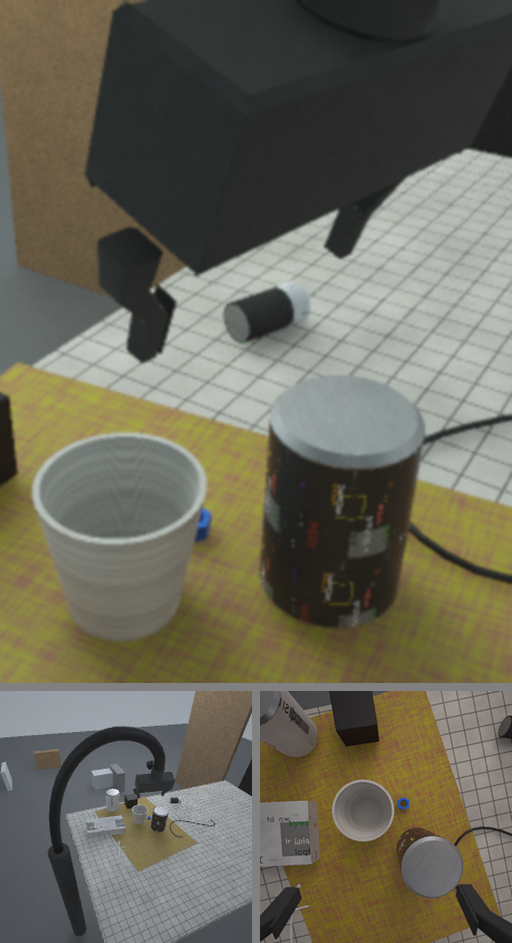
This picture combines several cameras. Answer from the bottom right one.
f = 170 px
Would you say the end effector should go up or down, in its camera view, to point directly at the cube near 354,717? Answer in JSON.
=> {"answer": "up"}
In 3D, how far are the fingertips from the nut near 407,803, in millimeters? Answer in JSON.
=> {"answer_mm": 195}
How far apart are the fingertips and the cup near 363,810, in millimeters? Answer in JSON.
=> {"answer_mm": 196}
